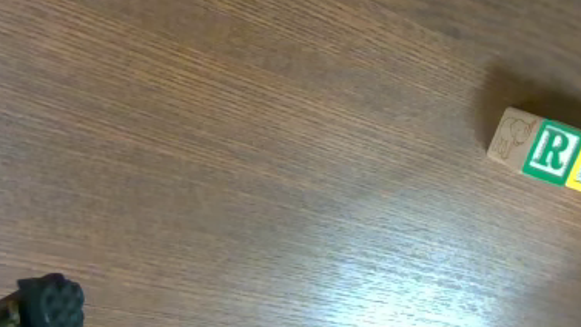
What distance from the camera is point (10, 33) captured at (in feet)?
0.691

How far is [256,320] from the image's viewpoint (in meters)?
0.277

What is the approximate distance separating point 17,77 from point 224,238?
11.8cm

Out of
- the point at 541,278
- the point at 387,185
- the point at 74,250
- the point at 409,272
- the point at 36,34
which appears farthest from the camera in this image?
the point at 541,278

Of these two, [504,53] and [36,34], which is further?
[504,53]

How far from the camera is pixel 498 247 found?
0.294 metres

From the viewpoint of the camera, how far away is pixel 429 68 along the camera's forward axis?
250 millimetres

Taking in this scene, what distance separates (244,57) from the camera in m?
0.232

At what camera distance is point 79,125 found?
0.747 feet

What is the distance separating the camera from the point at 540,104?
0.884 ft

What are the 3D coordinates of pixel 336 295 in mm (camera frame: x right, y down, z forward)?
(26, 72, 282)

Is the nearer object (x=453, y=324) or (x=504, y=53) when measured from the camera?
(x=504, y=53)

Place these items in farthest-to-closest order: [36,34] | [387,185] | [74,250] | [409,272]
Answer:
[409,272]
[387,185]
[74,250]
[36,34]

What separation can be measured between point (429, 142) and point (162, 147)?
5.34 inches

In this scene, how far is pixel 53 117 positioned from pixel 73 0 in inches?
2.02

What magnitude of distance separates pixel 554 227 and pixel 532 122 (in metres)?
0.090

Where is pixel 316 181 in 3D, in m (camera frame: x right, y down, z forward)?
(0.014, 0.009, 0.258)

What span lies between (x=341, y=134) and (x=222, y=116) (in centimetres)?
6.0

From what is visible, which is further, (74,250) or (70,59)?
(74,250)

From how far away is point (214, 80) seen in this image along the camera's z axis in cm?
23.3

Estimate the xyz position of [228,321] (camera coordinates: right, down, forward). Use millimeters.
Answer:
(-32, 83, 274)

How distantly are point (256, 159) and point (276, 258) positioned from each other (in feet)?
0.182

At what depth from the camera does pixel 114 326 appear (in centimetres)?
26.2
